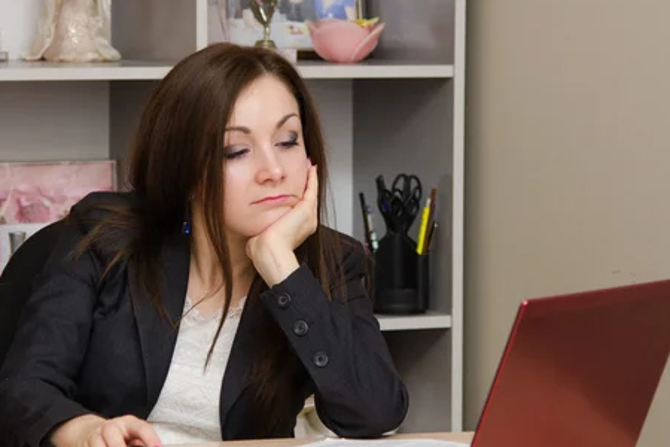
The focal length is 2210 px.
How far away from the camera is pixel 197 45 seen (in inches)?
159

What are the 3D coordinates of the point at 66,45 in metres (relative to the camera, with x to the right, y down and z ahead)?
(-0.52, -0.35, 4.28)

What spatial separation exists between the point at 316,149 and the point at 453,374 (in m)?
1.40

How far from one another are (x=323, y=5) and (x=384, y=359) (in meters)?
1.92

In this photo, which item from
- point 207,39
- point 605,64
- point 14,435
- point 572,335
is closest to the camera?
point 572,335

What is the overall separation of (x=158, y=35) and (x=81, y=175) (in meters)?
0.38

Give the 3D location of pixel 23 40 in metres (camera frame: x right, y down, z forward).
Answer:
(-0.63, -0.37, 4.47)

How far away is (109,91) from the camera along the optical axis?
4.62 meters

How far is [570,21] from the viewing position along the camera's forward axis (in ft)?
12.6

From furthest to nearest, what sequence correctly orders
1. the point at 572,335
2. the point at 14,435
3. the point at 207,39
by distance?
1. the point at 207,39
2. the point at 14,435
3. the point at 572,335

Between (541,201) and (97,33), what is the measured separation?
37.6 inches

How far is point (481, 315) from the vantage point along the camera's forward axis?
14.3 ft

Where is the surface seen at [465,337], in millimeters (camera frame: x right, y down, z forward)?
(264, 231, 4469)

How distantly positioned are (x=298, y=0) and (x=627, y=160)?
1.19 metres

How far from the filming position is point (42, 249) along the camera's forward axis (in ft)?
9.70

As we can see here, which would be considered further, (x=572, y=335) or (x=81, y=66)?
(x=81, y=66)

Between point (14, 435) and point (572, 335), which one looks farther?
point (14, 435)

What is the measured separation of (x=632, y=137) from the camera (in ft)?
11.8

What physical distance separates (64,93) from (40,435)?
2218 mm

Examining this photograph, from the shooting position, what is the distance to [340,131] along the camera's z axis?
16.1 feet

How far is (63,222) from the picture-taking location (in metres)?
2.99

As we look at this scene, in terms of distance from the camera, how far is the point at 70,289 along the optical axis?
281cm
